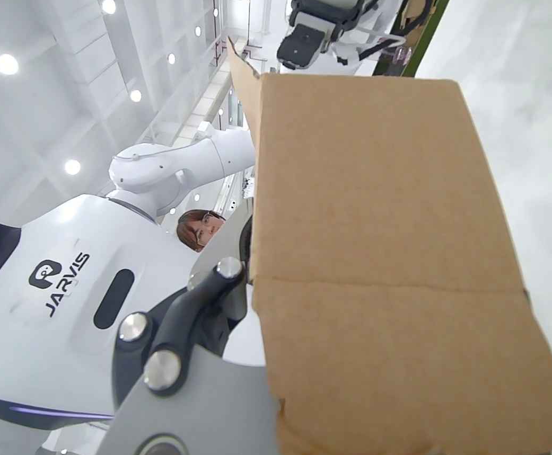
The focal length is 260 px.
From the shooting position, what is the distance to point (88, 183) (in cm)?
412.9

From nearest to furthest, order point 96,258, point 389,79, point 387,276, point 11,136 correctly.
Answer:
point 387,276 < point 389,79 < point 96,258 < point 11,136

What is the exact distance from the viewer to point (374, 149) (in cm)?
8.2

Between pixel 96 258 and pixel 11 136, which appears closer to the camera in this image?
pixel 96 258

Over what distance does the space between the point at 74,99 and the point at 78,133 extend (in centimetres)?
59.2

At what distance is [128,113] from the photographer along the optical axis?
4.50 metres

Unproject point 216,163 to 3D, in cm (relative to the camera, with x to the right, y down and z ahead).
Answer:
(-12.1, -12.3, 47.5)

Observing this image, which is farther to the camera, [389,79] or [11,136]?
[11,136]

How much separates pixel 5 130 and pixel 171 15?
388.7 centimetres

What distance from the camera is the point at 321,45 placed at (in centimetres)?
14.8

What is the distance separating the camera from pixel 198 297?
0.08 metres

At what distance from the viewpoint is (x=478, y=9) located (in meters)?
0.28

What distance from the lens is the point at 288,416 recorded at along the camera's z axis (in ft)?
0.18

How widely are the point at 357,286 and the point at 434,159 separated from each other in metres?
0.05

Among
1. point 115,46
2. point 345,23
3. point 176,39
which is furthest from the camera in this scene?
point 176,39

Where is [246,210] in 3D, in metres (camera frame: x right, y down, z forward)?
(-0.014, -0.007, 0.109)

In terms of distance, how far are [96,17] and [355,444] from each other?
562.3cm

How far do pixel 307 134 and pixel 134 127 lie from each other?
5.86 meters

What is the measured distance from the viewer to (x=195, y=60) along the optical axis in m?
5.70

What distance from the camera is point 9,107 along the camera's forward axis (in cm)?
292.9

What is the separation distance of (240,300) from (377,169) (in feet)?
0.20

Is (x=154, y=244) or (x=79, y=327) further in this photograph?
(x=154, y=244)

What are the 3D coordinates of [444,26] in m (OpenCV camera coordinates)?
(0.268, -0.315, 0.350)
